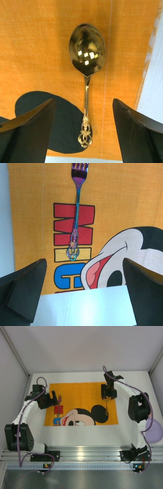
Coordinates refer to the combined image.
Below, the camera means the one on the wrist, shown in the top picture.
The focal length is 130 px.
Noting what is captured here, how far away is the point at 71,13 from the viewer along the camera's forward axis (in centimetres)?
14.1

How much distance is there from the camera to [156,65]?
163 mm

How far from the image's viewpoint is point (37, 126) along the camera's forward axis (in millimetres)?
95

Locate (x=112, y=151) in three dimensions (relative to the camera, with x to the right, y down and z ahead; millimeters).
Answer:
(64, 141, 264)

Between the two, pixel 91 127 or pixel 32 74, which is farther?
pixel 91 127

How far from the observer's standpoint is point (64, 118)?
22.8 cm

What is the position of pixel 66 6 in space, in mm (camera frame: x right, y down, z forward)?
(-16, -78, 138)

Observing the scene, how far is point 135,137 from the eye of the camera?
0.268 ft

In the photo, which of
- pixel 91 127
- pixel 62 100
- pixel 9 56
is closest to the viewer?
pixel 9 56

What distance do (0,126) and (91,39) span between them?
0.104m

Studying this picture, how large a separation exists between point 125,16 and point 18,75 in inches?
6.18

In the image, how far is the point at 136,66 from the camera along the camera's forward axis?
16.4 cm

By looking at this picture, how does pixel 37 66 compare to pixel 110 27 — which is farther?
pixel 37 66

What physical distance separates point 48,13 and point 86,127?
17.9cm

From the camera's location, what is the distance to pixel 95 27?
5.62 inches

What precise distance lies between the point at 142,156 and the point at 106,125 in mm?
158

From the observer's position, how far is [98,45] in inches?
5.32

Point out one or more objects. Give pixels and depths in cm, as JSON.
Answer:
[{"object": "gold spoon", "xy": [87, 64], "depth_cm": 14.4}]
